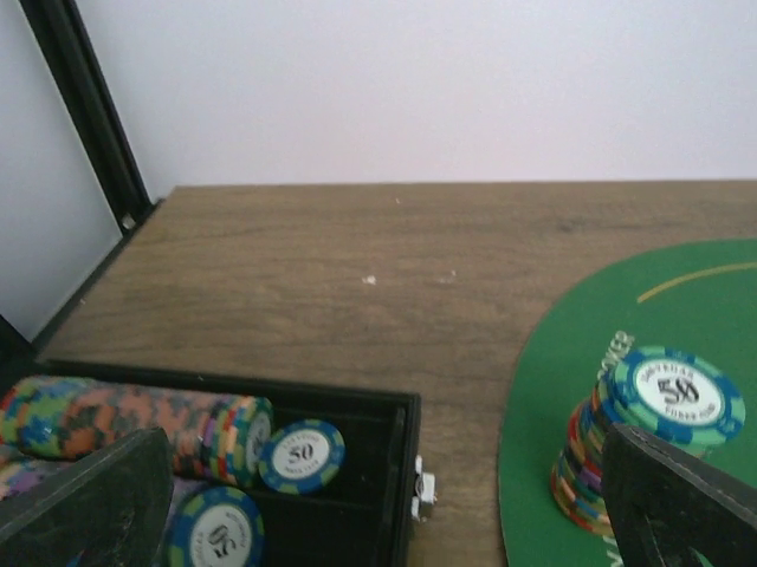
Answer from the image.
The gripper tips — how far from the black case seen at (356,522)?
[A] 3.2cm
[B] 11.3cm
[C] 1.7cm
[D] 6.1cm
[B]
